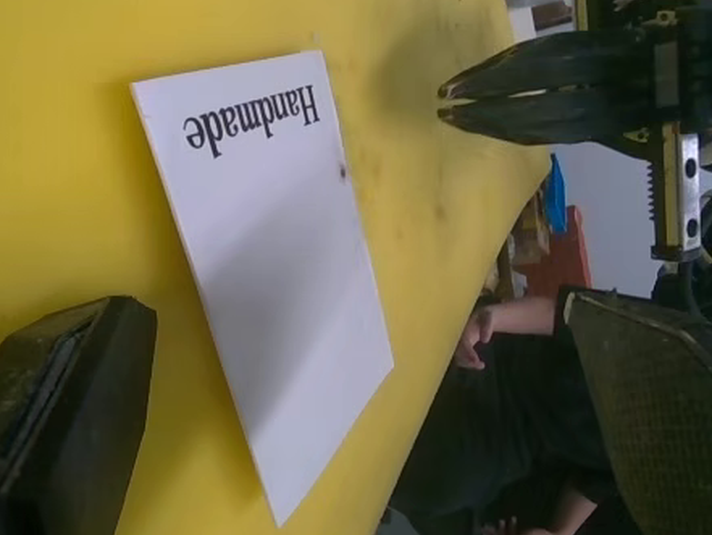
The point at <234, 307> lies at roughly 0.108 m from the camera.
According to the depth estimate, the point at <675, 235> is 0.210 m from the camera.
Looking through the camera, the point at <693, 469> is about 0.073 m away.
